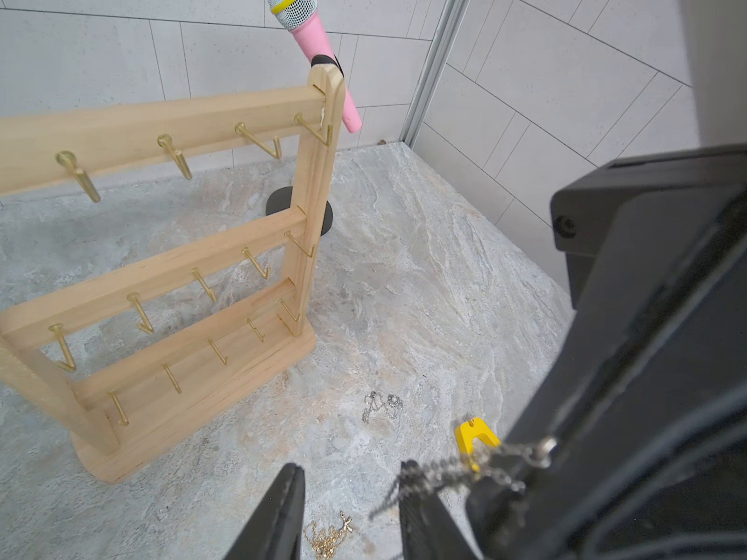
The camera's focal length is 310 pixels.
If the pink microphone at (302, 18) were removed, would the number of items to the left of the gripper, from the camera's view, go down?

yes

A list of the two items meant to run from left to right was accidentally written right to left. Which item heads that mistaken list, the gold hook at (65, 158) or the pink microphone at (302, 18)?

the pink microphone

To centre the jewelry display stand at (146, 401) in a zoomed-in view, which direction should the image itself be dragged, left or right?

right

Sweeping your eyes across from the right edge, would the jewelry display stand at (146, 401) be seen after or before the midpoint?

after

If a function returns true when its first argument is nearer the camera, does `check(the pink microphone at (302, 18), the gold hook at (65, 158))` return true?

no

